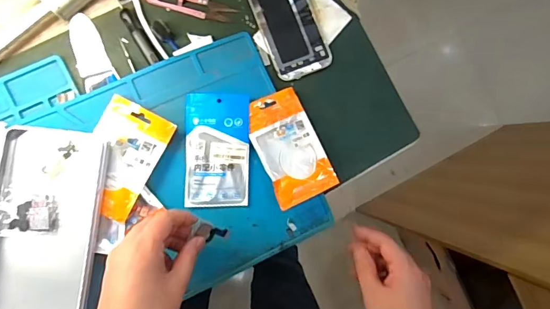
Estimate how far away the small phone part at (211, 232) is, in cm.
43.1
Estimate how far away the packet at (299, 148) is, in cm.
47.2
